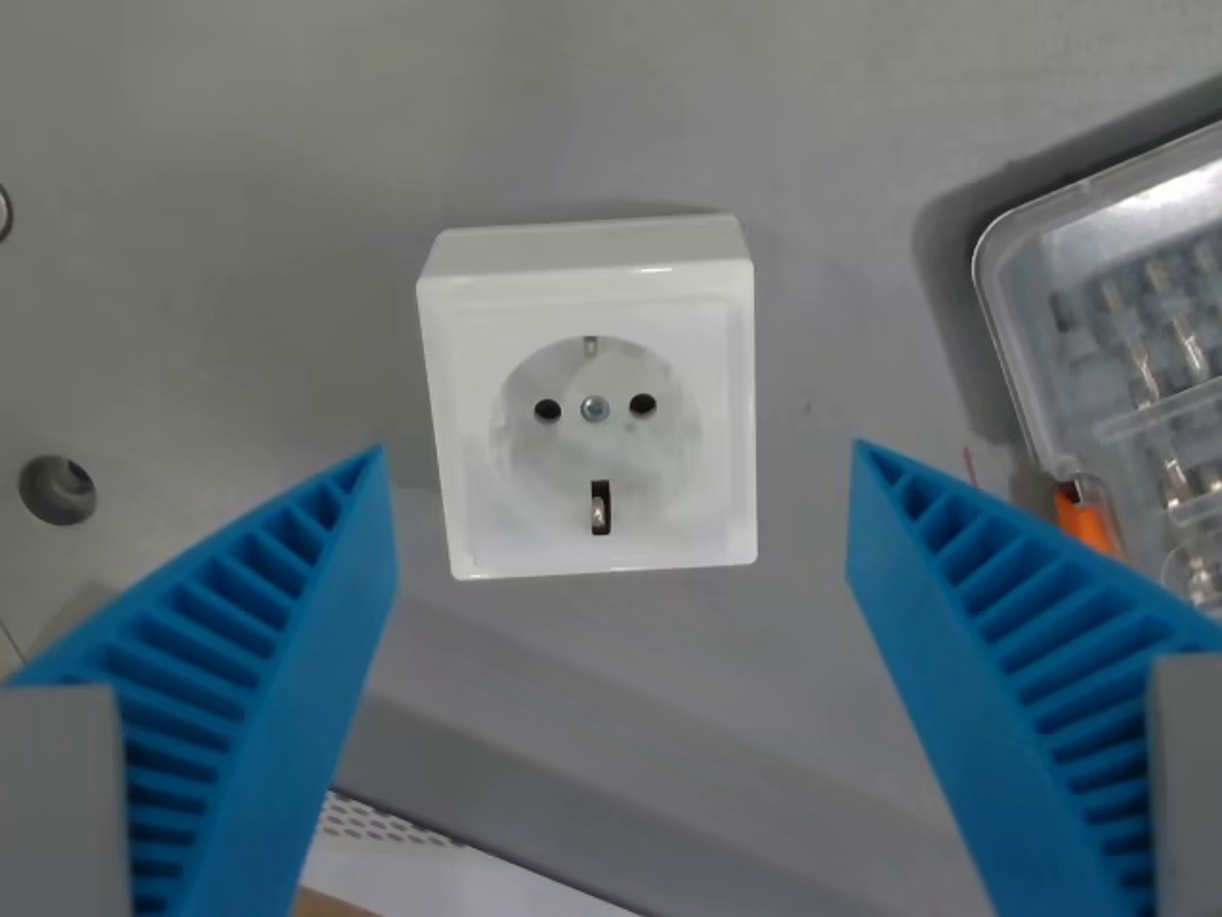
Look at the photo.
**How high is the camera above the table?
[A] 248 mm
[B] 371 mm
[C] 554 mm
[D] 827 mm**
[A]

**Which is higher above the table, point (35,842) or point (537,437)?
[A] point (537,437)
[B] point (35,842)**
[B]

